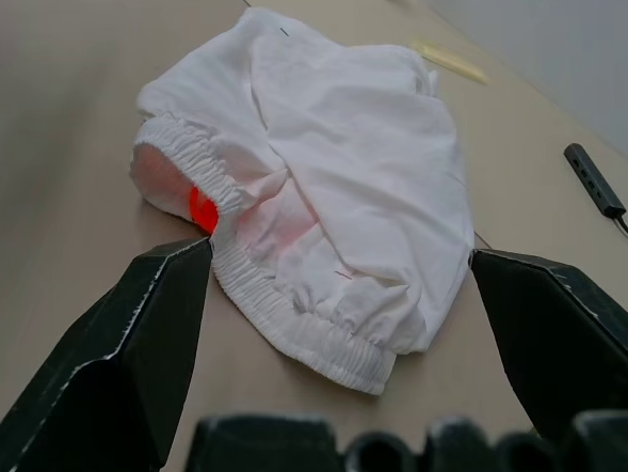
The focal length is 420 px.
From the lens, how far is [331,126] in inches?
11.86

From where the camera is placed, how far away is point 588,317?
0.207ft

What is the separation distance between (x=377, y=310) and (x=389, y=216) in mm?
75

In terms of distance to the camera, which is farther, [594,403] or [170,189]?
[170,189]

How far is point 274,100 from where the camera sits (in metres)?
0.298

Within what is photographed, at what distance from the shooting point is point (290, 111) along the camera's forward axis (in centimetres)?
29.7

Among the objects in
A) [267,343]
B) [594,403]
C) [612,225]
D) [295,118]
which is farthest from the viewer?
[612,225]

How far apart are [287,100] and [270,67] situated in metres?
0.038

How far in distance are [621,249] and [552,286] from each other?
421mm

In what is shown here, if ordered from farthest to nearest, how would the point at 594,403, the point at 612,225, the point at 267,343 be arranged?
the point at 612,225 → the point at 267,343 → the point at 594,403

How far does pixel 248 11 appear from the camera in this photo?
35.7 cm

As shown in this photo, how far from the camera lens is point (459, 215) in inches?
11.03

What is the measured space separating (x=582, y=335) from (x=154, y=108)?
20.8cm

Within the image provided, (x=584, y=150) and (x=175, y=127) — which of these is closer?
(x=175, y=127)

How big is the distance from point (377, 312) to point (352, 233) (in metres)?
0.053

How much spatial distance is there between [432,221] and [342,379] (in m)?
0.119

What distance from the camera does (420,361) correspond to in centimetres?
22.6

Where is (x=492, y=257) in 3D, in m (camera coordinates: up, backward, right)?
(-0.005, -0.091, 0.039)

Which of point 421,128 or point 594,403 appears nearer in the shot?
point 594,403

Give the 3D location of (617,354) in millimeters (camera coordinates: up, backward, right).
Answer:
(-16, -58, 42)

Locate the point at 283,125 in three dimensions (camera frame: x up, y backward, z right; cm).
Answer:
(7.6, -28.8, -2.1)

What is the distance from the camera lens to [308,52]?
0.356m

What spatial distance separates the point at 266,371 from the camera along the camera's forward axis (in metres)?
0.197
